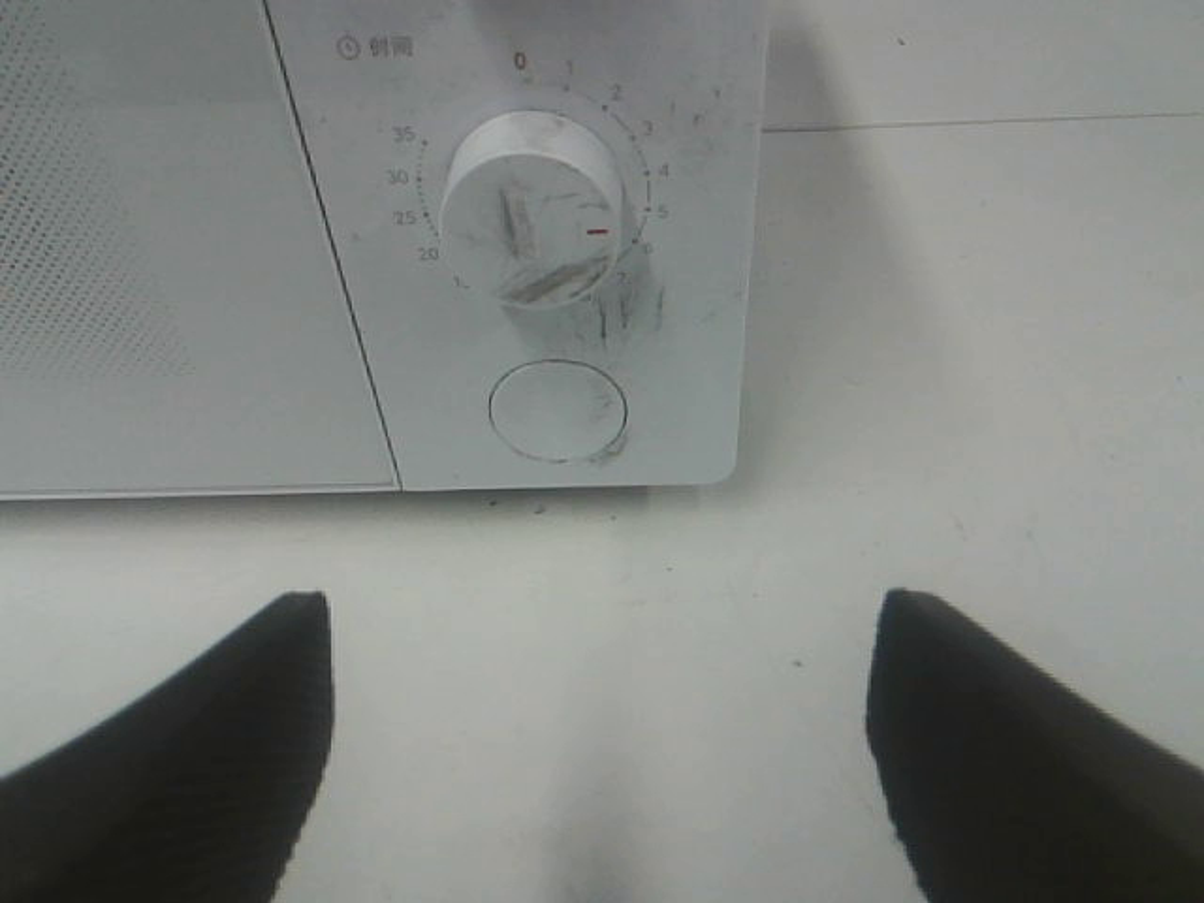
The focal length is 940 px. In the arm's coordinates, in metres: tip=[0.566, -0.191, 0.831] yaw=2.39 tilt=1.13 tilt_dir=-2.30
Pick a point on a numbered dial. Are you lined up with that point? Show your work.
Numbered dial: at (533, 202)
Spot straight below the gripper: below the picture
Gap right in the picture ~ -0.012 m
Gap up in the picture ~ 0.096 m
Picture right, in the arm's axes = (cos(yaw), sin(yaw)) = (cos(2.39), sin(2.39)) = (-0.731, 0.683)
Picture up, in the arm's axes = (-sin(yaw), cos(yaw)) = (-0.683, -0.731)
Move = gap right * picture right + gap up * picture up = -0.012 * (-0.731, 0.683) + 0.096 * (-0.683, -0.731) = (-0.057, -0.078) m
Target = tip + move = (0.566, -0.191) + (-0.057, -0.078) = (0.509, -0.269) m
Length of the move = sqrt((-0.057)**2 + (-0.078)**2) = 0.097 m
Lined up (within 0.02 m)? 0.097 >= 0.02, so no
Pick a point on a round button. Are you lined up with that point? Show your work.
Round button: at (557, 412)
Spot straight below the gripper: below the picture
Gap right in the picture ~ -0.011 m
Gap up in the picture ~ 0.108 m
Picture right, in the arm's axes = (cos(yaw), sin(yaw)) = (cos(2.39), sin(2.39)) = (-0.731, 0.683)
Picture up, in the arm's axes = (-sin(yaw), cos(yaw)) = (-0.683, -0.731)
Move = gap right * picture right + gap up * picture up = -0.011 * (-0.731, 0.683) + 0.108 * (-0.683, -0.731) = (-0.066, -0.086) m
Target = tip + move = (0.566, -0.191) + (-0.066, -0.086) = (0.500, -0.277) m
Length of the move = sqrt((-0.066)**2 + (-0.086)**2) = 0.108 m
Lined up (within 0.02 m)? 0.108 >= 0.02, so no
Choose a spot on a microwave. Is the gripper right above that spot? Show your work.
Microwave: at (332, 245)
Spot straight below the gripper: below the picture
Gap right in the picture ~ -0.059 m
Gap up in the picture ~ 0.114 m
Picture right, in the arm's axes = (cos(yaw), sin(yaw)) = (cos(2.39), sin(2.39)) = (-0.731, 0.683)
Picture up, in the arm's axes = (-sin(yaw), cos(yaw)) = (-0.683, -0.731)
Move = gap right * picture right + gap up * picture up = -0.059 * (-0.731, 0.683) + 0.114 * (-0.683, -0.731) = (-0.035, -0.124) m
Target = tip + move = (0.566, -0.191) + (-0.035, -0.124) = (0.531, -0.315) m
Length of the move = sqrt((-0.035)**2 + (-0.124)**2) = 0.129 m
Lined up (within 0.02 m)? 0.129 >= 0.02, so no
